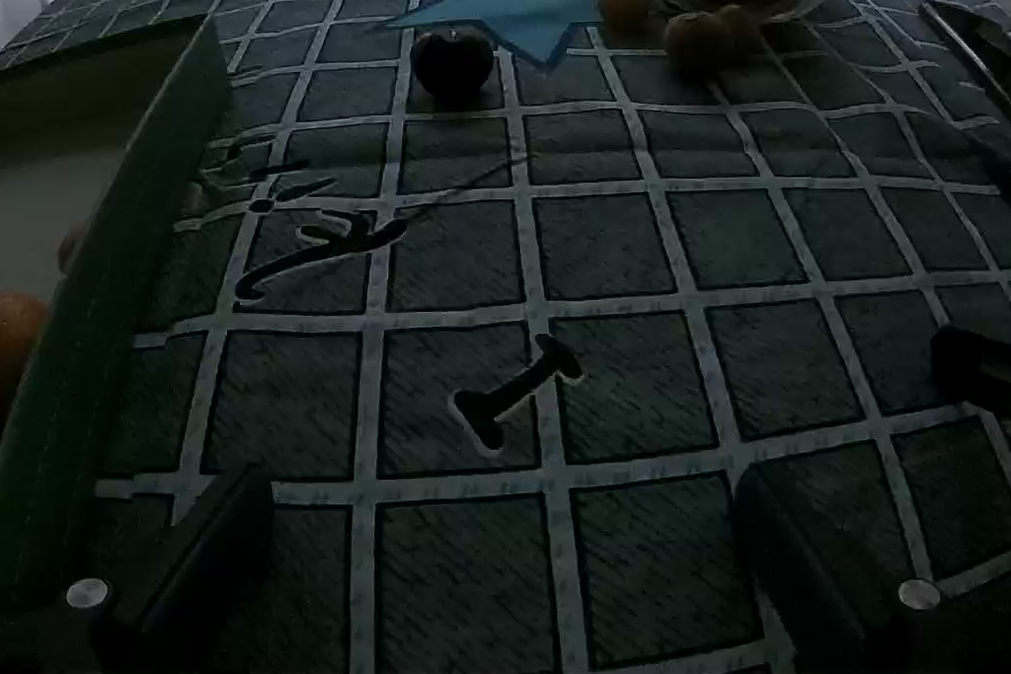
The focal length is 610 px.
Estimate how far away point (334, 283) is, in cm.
15.1
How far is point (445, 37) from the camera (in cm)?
19.8
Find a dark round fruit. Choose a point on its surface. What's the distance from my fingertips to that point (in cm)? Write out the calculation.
Where the fingertips would meet: pixel (502, 454), depth: about 13.1 cm
Dark round fruit: pixel (454, 65), depth: about 19.1 cm
Ahead = object depth - fingertip depth = 19.1 - 13.1 = 6.0 cm
Right of the fingertips: about -1.6 cm
Down from the fingertips: about -11.1 cm
Straight-line distance = sqrt(ahead^2 + right^2 + down^2) = sqrt(6.0^2 + (-1.6)^2 + (-11.1)^2) = 12.7 cm
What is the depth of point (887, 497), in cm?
11.2
